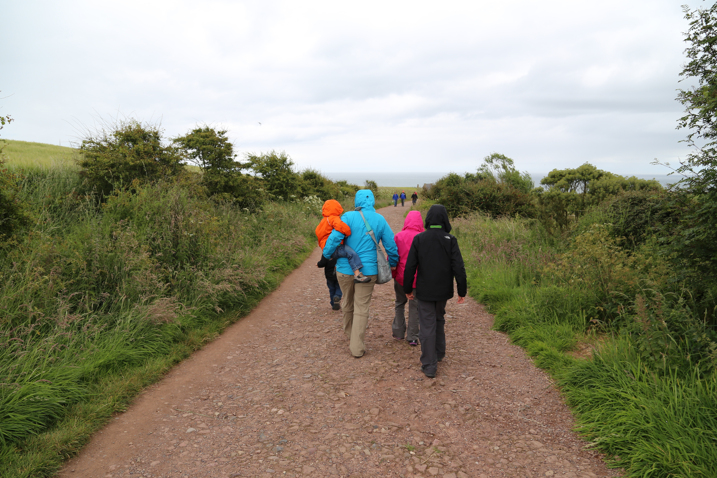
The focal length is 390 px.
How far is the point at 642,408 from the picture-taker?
10.7 feet

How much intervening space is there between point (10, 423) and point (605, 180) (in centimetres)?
1706

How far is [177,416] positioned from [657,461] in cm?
413

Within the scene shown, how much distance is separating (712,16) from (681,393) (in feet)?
11.1

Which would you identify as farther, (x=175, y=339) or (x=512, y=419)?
(x=175, y=339)

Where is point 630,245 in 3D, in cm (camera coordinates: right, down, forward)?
(556, 12, 781)

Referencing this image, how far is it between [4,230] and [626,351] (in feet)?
26.0

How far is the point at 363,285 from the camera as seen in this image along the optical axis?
5.10 m

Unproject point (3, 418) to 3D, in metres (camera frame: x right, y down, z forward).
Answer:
(-3.07, 1.55, 3.37)

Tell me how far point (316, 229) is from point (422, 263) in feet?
5.14

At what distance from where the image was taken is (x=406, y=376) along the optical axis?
4595mm

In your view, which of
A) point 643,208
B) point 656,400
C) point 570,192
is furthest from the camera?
point 570,192

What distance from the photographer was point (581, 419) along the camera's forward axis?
3535 mm

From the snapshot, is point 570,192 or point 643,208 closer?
point 643,208

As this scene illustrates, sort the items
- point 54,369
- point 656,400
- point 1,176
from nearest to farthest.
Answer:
point 656,400 → point 54,369 → point 1,176

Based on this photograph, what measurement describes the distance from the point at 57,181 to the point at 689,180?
1137cm

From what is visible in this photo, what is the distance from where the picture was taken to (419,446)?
3.34 m

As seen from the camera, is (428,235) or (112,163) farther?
(112,163)

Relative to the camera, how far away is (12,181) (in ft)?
17.3

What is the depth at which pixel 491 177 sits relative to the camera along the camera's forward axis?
20.4m

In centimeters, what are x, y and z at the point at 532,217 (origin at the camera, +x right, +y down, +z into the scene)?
(706, -86, 1555)

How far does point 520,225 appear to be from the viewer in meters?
11.7

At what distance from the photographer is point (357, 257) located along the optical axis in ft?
16.5
